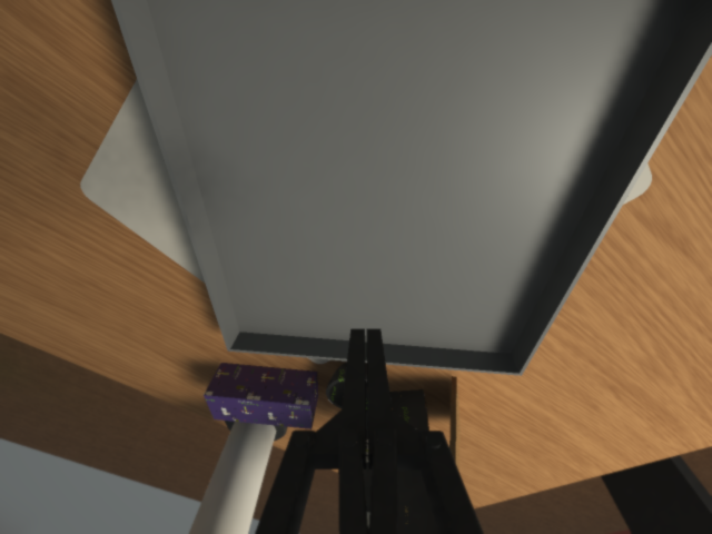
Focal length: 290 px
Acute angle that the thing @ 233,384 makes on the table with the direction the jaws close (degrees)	5 deg
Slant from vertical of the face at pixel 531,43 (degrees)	90 deg
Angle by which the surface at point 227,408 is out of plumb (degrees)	90 deg
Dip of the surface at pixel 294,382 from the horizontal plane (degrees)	90 deg
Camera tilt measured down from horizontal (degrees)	55 deg
